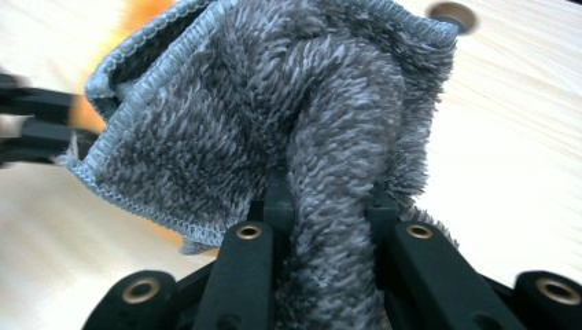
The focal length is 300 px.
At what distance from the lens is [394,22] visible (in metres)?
0.082

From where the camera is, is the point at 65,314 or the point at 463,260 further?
the point at 65,314

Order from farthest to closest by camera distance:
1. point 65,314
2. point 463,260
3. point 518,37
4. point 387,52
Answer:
point 518,37, point 65,314, point 387,52, point 463,260

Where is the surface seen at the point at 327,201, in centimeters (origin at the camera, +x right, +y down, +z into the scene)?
(0.9, 0.9, 7.6)

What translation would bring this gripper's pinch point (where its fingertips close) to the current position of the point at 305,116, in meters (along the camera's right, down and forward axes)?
(-0.005, -0.020, -0.029)

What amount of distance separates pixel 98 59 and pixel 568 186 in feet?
1.393

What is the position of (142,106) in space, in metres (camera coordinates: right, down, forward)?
(-0.041, -0.016, 0.082)

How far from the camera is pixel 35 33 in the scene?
0.311 meters

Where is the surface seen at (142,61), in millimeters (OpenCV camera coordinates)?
(-44, -31, 89)

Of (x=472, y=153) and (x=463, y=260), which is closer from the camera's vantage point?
(x=463, y=260)

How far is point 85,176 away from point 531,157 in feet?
0.963

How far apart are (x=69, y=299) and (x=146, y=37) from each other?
0.201 meters

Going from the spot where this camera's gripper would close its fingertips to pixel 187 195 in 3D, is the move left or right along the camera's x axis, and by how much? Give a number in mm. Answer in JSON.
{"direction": "left", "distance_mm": 44}

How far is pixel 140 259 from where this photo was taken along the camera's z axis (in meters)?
0.209

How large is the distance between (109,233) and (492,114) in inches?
12.69

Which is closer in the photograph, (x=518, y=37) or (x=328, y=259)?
(x=328, y=259)

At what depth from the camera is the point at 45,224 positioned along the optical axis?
222 millimetres

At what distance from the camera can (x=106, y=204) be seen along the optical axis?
0.228 metres

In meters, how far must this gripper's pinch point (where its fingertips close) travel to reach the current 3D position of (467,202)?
0.166

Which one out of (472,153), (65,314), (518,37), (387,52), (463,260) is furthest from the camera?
(518,37)

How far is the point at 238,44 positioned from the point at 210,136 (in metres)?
0.028

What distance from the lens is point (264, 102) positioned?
0.084 m

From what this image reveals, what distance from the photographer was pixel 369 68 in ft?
0.264

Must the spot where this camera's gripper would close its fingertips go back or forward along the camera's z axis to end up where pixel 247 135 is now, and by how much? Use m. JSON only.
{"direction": "back", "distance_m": 0.020}

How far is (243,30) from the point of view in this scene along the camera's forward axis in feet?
0.260

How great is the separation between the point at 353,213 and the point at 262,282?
31mm

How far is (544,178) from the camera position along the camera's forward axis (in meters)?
0.228
